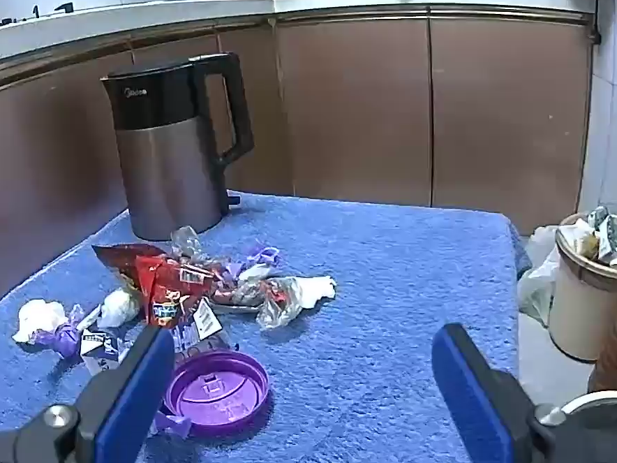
**Question:** If the image is covered over from the top downward, is the round purple lid hidden before the dark electric kettle?
**Answer:** no

**Question:** In a depth image where larger numbers mean farther from the camera, which would have the smaller value, the round purple lid or the dark electric kettle?
**Answer:** the round purple lid

**Question:** To drag the dark electric kettle away from the centre of the photo, which way should it be pulled, left or right?
**Answer:** left

**Question:** Pulled directly away from the camera, would the dark electric kettle lead the way ahead of the round purple lid?
**Answer:** yes

**Question:** Suppose two copies of the dark electric kettle slid sideways at the same speed in opposite directions. Which way, left or right, is the one that exits the photo first going?
**Answer:** left

